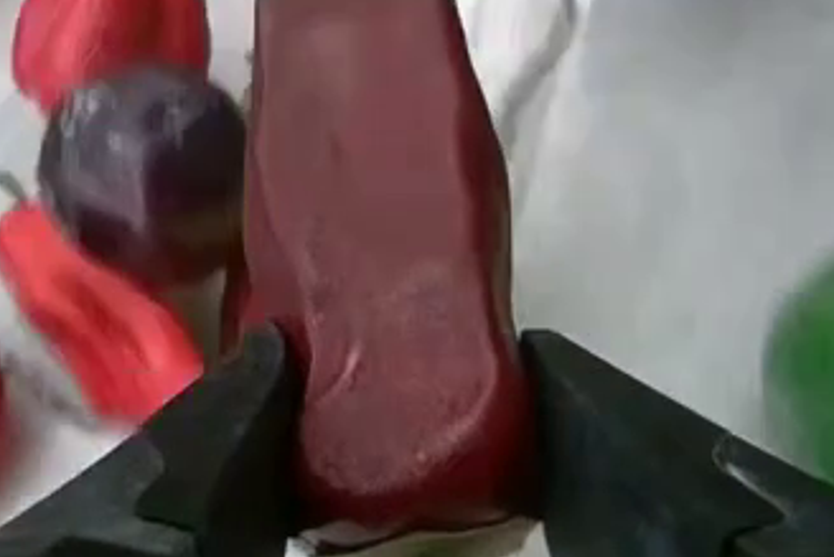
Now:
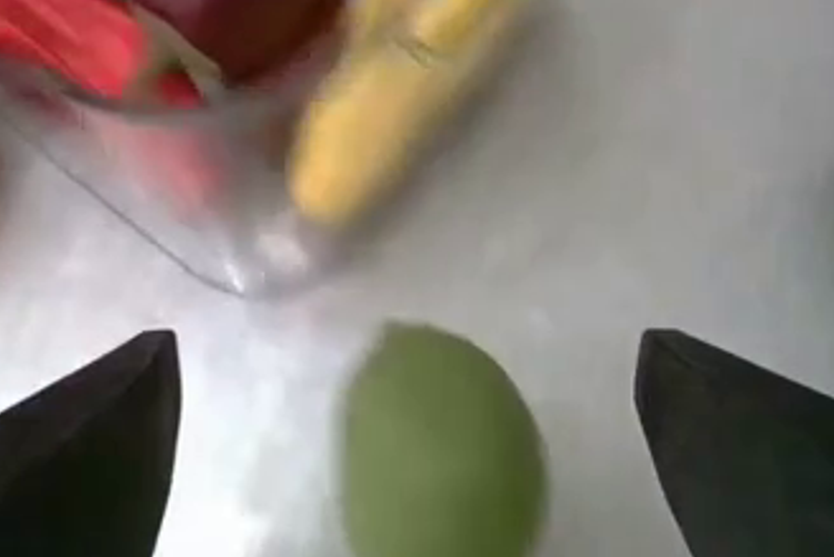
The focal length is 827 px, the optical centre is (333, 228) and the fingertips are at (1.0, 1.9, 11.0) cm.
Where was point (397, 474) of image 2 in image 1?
out of view
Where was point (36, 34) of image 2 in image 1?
[96, 324]
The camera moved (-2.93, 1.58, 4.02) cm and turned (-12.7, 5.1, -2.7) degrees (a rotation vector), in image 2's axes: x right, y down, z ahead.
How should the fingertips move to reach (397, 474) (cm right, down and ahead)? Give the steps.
Match in image 1: out of view, so can't triangulate
Depth by eye: about 16.3 cm
Right of the camera = (x - centre x) * depth / focal length = (397 - 333) * 16.3 / 827 = 1.3 cm
Down from the camera = (y - centre y) * depth / focal length = (474 - 228) * 16.3 / 827 = 4.8 cm
Offset = (right, down, depth) - fingertips = (1.3, 4.8, 16.3) - (1.0, 1.9, 11.0) = (0.3, 2.9, 5.3) cm
Is that point where the fingertips would close? no
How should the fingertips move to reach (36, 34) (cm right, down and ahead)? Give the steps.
Match in image 1: (96, 324)
Lens distortion: small
Corrected for the turn = (96, 324) rotated by (12.7, -5.1, 2.7) degrees = (14, 127)
Shift in y = 127 - 34 = 93 px
Pixels from centre = 127 - 228 = -101 px
Depth = (focal length * move down - pixels from centre * move ahead) / shift = (827 * 1.58 - (-101) * 4.02) / 93 = (1306.66 - (-406.02)) / 93 = 1712.68 / 93 = 18.4 cm
Right of the camera = (x - centre x) * depth / focal length = (36 - 333) * 18.4 / 827 = -6.6 cm
Down from the camera = (y - centre y) * depth / focal length = (34 - 228) * 18.4 / 827 = -4.3 cm
Offset = (right, down, depth) - fingertips = (-6.6, -4.3, 18.4) - (1.0, 1.9, 11.0) = (-7.6, -6.2, 7.4) cm
Is that point where the fingertips would close? no
